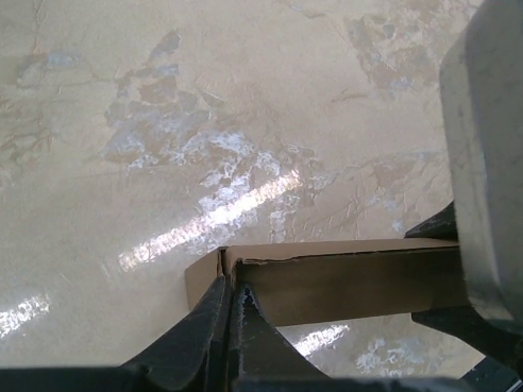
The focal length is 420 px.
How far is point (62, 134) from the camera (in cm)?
27.9
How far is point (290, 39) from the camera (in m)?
0.342
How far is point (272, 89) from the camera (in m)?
0.327
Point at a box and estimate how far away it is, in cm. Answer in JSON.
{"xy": [305, 282], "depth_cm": 15.6}
